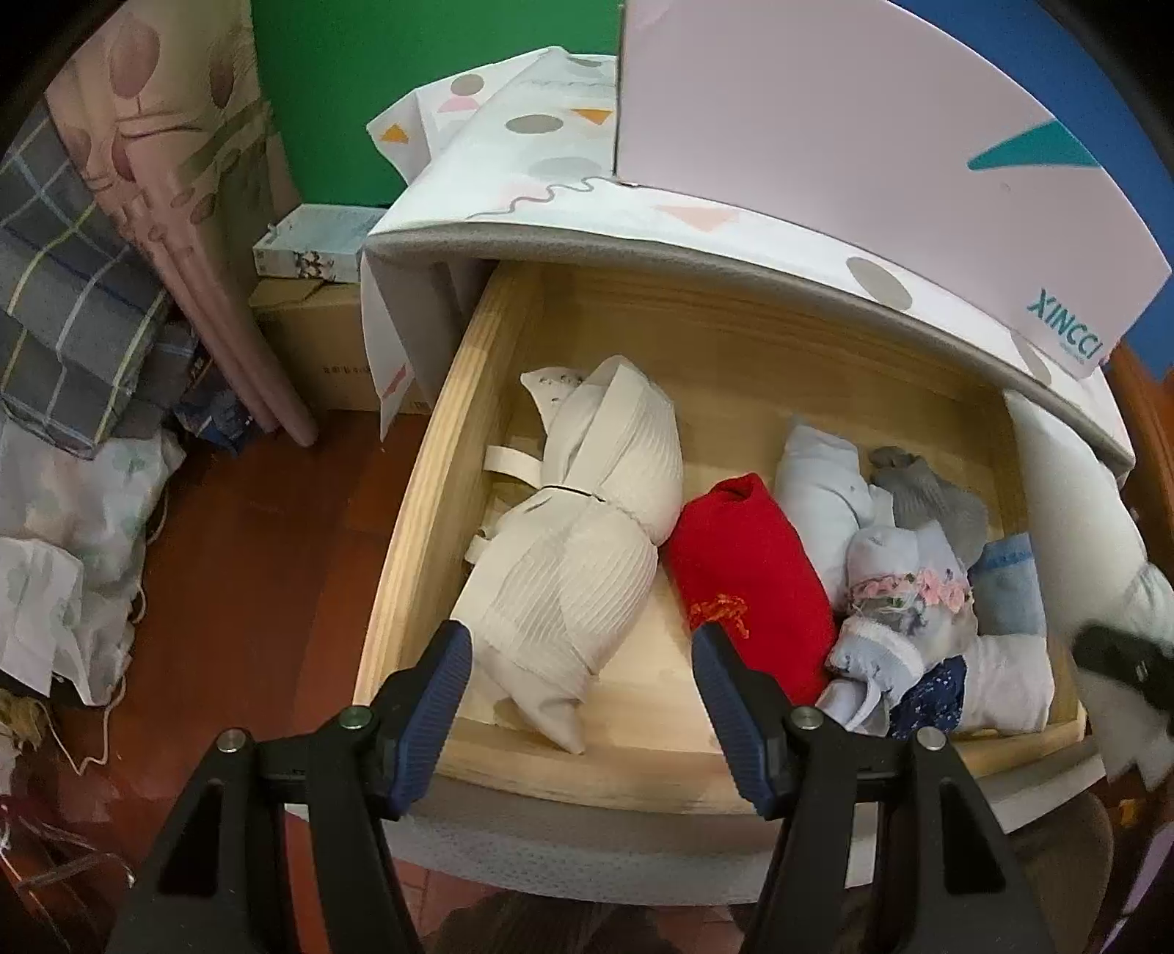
- To end up at the red roll at (748, 579), should the wooden drawer at (412, 514) be nudged left or right?
- Right
- Relative to the cream ribbed roll at (587, 529), where is the wooden drawer at (412, 514) along the camera's left/right, up/down and forward/back axes?
- Left 68 mm, up 6 mm and back 12 mm
- From this view, does the cream ribbed roll at (587, 529) appear narrower than 90 mm? Yes or no?
- Yes
